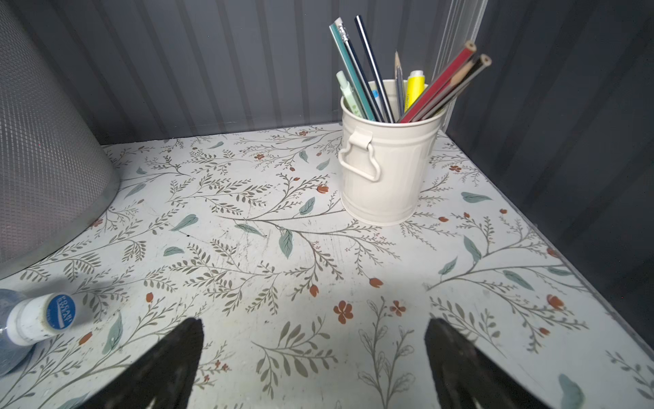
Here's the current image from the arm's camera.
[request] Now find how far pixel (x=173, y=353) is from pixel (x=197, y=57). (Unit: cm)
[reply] approximately 43.0 cm
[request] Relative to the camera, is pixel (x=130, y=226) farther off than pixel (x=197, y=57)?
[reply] no
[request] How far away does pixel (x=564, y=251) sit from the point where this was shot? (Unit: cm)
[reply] approximately 26.6 cm
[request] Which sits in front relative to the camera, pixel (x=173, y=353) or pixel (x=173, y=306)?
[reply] pixel (x=173, y=353)
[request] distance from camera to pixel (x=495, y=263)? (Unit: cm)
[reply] approximately 21.5 cm
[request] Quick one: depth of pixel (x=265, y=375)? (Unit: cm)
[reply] approximately 16.8 cm
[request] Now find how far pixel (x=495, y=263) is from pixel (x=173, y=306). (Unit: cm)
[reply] approximately 30.1 cm
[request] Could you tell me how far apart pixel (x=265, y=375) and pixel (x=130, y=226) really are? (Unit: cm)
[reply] approximately 23.8 cm
